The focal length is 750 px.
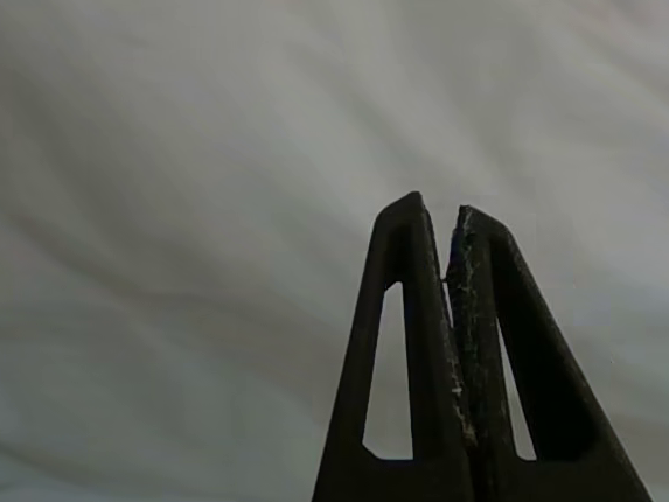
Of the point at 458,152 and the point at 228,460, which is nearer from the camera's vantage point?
the point at 458,152

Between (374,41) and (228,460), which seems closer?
(374,41)

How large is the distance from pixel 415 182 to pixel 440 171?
1.1cm

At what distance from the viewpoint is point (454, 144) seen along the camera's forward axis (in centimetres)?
30.3

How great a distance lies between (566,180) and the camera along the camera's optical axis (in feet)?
0.971

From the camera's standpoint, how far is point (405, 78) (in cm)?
31.4

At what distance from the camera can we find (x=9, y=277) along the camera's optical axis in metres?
0.418

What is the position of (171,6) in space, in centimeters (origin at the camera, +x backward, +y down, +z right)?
(-32.9, -10.4, -6.9)

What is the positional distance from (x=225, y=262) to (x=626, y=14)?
0.236m

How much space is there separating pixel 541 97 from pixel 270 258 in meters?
0.129

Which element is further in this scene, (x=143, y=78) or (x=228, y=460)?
(x=228, y=460)

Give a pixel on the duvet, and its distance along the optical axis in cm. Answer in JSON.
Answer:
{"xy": [575, 72], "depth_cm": 30.8}

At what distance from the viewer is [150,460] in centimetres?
47.6

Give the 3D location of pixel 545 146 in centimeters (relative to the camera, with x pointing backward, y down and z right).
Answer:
(-30.0, -4.2, 8.6)

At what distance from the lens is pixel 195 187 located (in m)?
0.312

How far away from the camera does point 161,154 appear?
1.039 ft

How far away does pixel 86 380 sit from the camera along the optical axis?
444 millimetres

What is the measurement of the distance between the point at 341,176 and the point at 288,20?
76 mm
